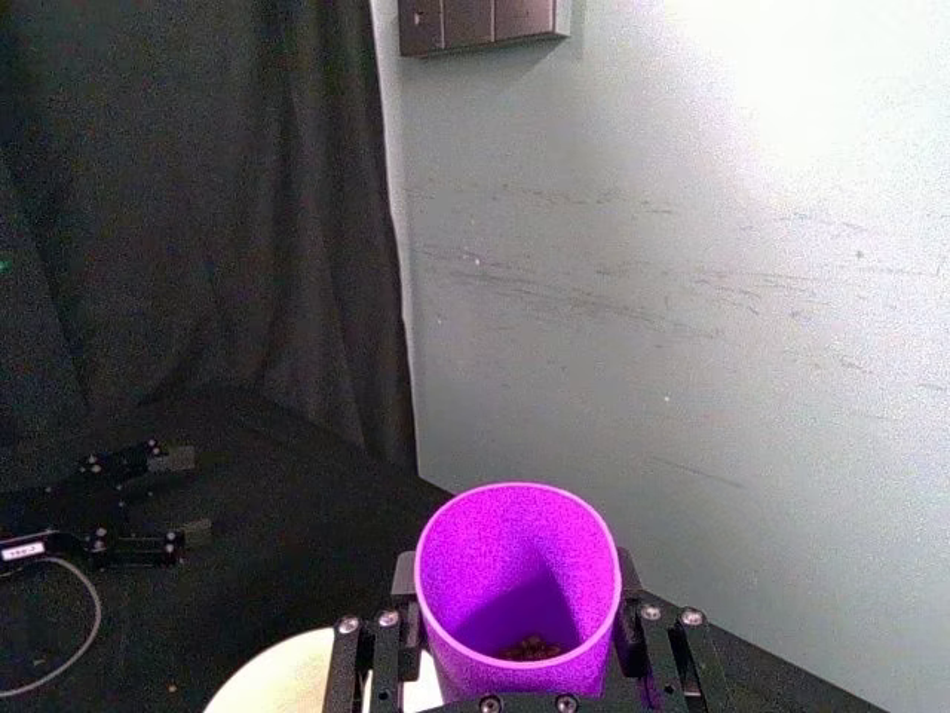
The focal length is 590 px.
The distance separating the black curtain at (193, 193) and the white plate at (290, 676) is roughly 68.7 cm.
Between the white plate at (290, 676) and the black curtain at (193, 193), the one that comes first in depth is the white plate.
